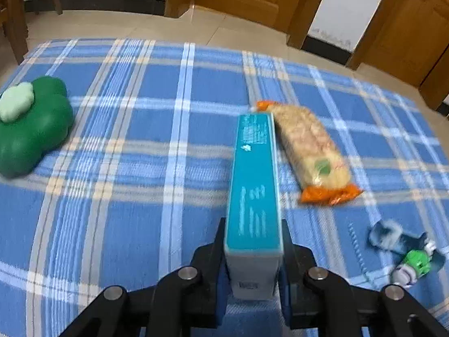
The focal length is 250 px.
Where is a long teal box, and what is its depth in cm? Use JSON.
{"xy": [253, 185], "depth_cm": 10.6}
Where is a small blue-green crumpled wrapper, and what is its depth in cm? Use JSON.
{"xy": [408, 250], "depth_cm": 15.9}
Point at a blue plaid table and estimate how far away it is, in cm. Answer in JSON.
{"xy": [118, 185], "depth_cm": 14.3}
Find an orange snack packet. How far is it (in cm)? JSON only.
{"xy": [315, 154], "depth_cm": 17.4}
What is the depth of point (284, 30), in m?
1.687
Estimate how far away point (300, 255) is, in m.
0.087
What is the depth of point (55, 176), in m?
0.130
